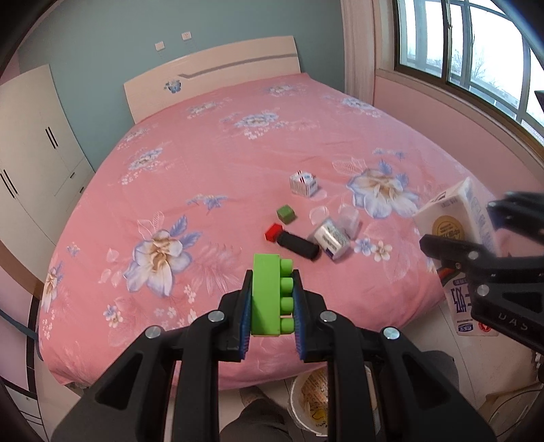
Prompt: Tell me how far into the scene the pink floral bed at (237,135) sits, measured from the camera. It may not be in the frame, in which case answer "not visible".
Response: The distance between the lens and the pink floral bed at (237,135) is 32.9 in.

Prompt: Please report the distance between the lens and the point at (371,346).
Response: The z-distance from the camera to the point at (371,346) is 2.5 in.

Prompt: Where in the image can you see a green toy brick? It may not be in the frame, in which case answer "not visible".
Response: (270,294)

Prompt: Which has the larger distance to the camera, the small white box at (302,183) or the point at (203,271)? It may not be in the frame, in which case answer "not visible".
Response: Depth comparison of the small white box at (302,183) and the point at (203,271): the farther is the small white box at (302,183).

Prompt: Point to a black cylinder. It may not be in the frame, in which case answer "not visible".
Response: (299,245)

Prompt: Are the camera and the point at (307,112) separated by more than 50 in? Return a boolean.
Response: False

